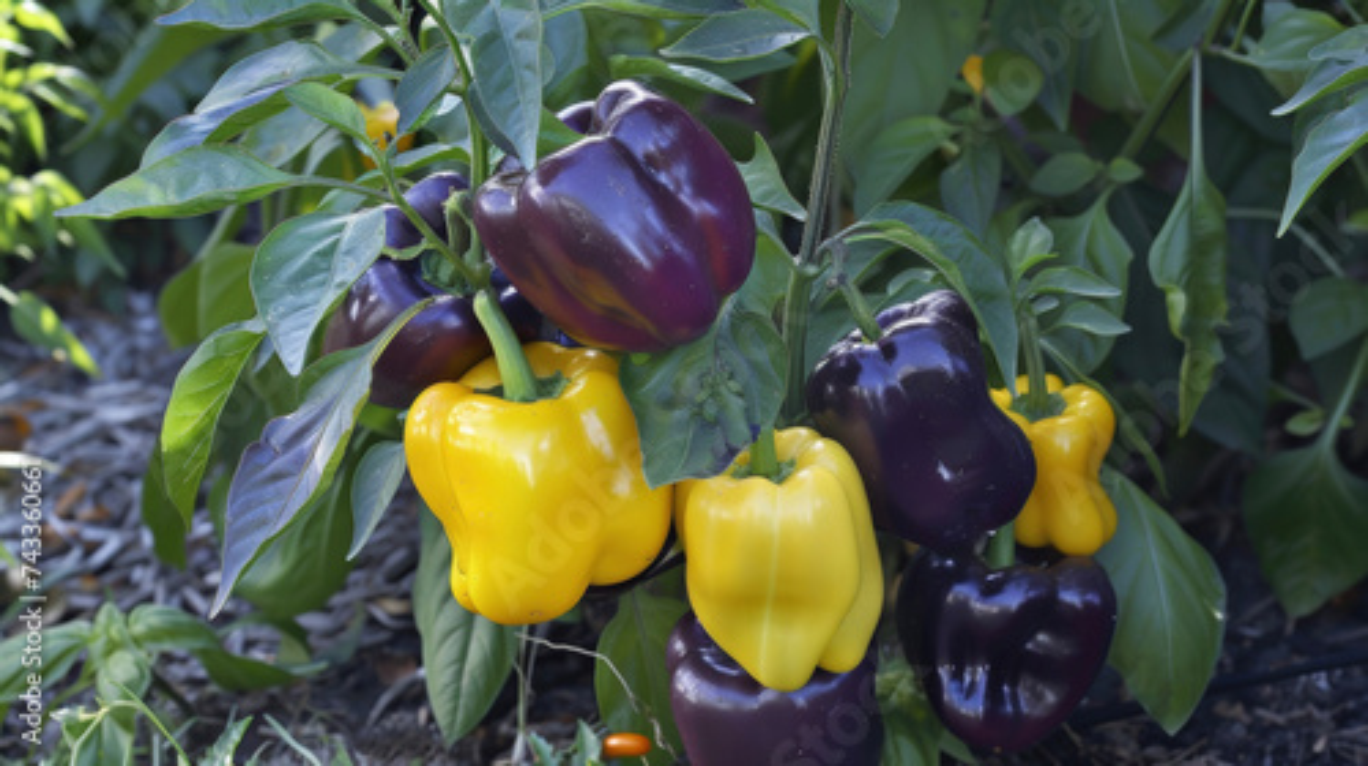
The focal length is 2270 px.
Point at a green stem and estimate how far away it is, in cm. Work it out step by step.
Location: (507, 351)
Edge pixels: (480, 291), (529, 400)
Size in the image = sqrt((529 - 480)**2 + (400 - 291)**2) = 120 px
Physical size ~ 4.2 cm
Distance = focal length * physical size / size in the image = 2270 * 4.2 / 120 = 79.5 cm
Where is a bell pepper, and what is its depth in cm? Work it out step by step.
Location: (537, 485)
Edge pixels: (485, 359), (578, 600)
Size in the image = sqrt((578 - 485)**2 + (600 - 359)**2) = 258 px
Physical size ~ 9.1 cm
Distance = focal length * physical size / size in the image = 2270 * 9.1 / 258 = 80.1 cm
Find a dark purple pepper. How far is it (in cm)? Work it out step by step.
Location: (625, 225)
Edge pixels: (488, 250), (748, 206)
Size in the image = sqrt((748 - 488)**2 + (250 - 206)**2) = 264 px
Physical size ~ 8.8 cm
Distance = focal length * physical size / size in the image = 2270 * 8.8 / 264 = 75.7 cm
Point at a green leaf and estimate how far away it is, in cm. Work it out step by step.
Location: (1194, 272)
Edge pixels: (1186, 430), (1194, 64)
Size in the image = sqrt((1194 - 1186)**2 + (430 - 64)**2) = 366 px
Physical size ~ 15.5 cm
Distance = focal length * physical size / size in the image = 2270 * 15.5 / 366 = 96.1 cm
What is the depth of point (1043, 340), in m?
0.90
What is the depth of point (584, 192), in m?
0.75
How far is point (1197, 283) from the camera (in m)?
0.96
